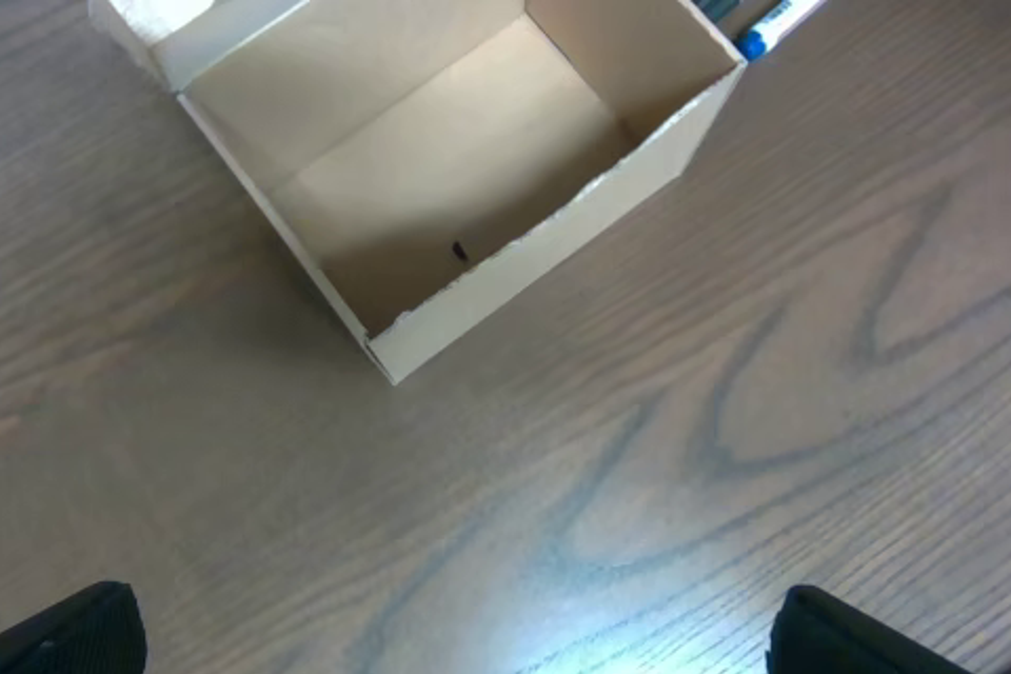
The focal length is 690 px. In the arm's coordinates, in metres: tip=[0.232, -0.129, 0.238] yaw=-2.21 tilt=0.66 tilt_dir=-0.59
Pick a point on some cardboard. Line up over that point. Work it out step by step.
Cardboard: at (441, 133)
Going straight down, the gripper lands at: (464, 549)
Gap right in the picture ≈ -0.014 m
Gap up in the picture ≈ 0.224 m
Picture right, in the arm's axes = (cos(yaw), sin(yaw)) = (cos(-2.21), sin(-2.21)) = (-0.597, -0.803)
Picture up, in the arm's axes = (-sin(yaw), cos(yaw)) = (0.803, -0.597)
Move = gap right × picture right + gap up × picture up = -0.014 × (-0.597, -0.803) + 0.224 × (0.803, -0.597) = (0.188, -0.122) m
Target = tip + move = (0.232, -0.129) + (0.188, -0.122) = (0.420, -0.251) m
Length of the move = √(0.188² + (-0.122)²) = 0.224 m
Lined up before moving (within 0.02 m)? 0.224 ≥ 0.02, so no
